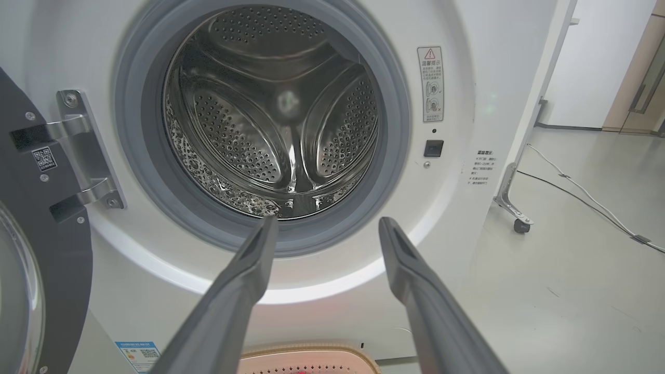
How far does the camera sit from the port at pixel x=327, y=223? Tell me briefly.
Roughly 36.0cm from the viewpoint.
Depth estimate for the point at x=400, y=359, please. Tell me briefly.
That's 48.9cm.
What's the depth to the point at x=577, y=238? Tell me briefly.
93.0cm, roughly.
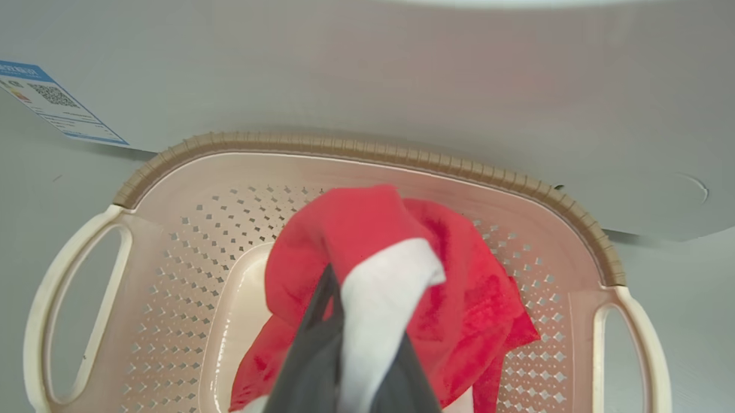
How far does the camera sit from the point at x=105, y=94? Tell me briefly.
Roughly 24.8cm from the viewpoint.
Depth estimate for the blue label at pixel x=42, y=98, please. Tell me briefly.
That's 26.5cm.
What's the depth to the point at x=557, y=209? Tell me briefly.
20.8cm, roughly.
